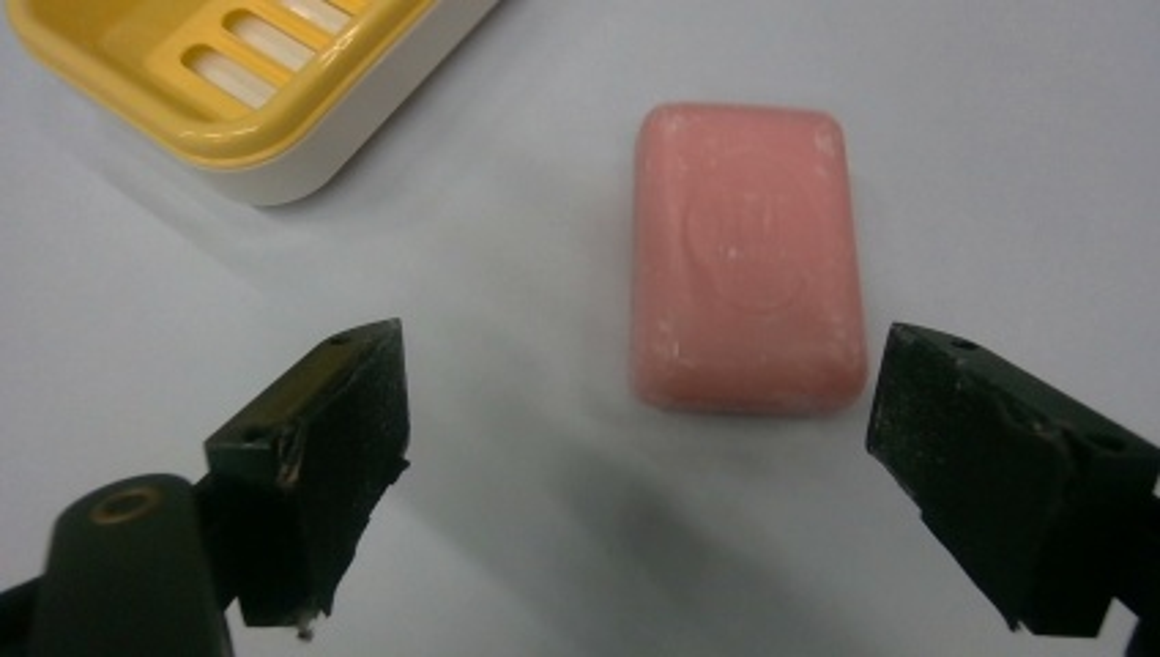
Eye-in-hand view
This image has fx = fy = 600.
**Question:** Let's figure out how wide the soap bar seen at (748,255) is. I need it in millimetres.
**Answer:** 54 millimetres

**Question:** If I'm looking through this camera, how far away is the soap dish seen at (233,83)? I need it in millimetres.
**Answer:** 177 millimetres

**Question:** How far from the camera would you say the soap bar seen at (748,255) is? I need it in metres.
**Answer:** 0.139 metres

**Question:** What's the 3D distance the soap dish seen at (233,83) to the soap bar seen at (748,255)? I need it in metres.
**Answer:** 0.158 metres

